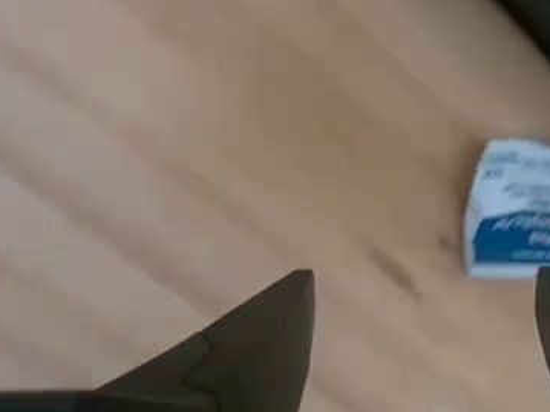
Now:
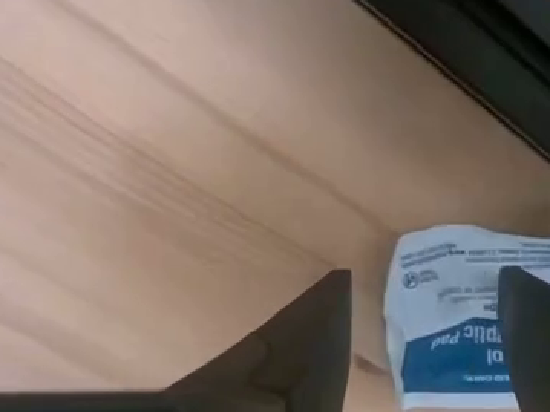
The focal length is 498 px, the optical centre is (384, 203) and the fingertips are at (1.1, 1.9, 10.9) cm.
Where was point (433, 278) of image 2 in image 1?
[502, 175]
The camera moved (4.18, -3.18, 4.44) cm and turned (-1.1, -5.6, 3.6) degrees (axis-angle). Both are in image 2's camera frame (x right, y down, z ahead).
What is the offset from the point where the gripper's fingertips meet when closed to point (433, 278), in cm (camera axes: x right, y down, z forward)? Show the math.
Same point in image 1: (502, 175)
Lens distortion: small
Corrected for the turn = (502, 175) rotated by (1.1, 5.6, -3.6) degrees = (553, 155)
Disparity in y = 155 - 278 = -123 px
Pixels from centre = 155 - 203 = -48 px
Depth = (focal length * move down - pixels from centre * move ahead) / disparity = (498 * (-3.18) - (-48) * 4.44) / (-123) = (-1583.64 - (-213.12)) / (-123) = -1370.52 / (-123) = 11.1 cm
Right of the camera = (x - centre x) * depth / focal length = (433 - 384) * 11.1 / 498 = 1.1 cm
Down from the camera = (y - centre y) * depth / focal length = (278 - 203) * 11.1 / 498 = 1.7 cm
From the fingertips = (right, down, depth) - fingertips = (1.1, 1.7, 11.1) - (1.1, 1.9, 10.9) = (0.0, -0.2, 0.2) cm
If I closed now, would that point be between the fingertips? yes
